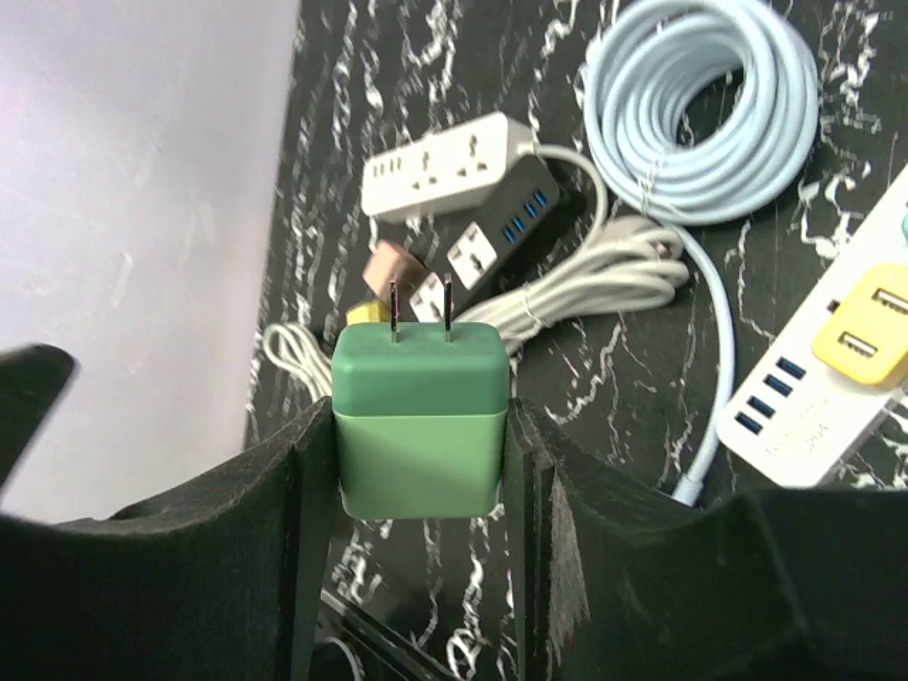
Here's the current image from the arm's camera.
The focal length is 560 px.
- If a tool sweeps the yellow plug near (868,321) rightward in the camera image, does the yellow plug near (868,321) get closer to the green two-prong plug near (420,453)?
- No.
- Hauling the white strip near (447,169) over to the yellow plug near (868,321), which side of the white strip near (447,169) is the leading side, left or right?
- Right.
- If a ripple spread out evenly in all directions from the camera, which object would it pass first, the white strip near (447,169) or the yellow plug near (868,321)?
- The yellow plug.
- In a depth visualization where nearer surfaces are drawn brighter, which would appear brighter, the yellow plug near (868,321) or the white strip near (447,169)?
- The yellow plug.
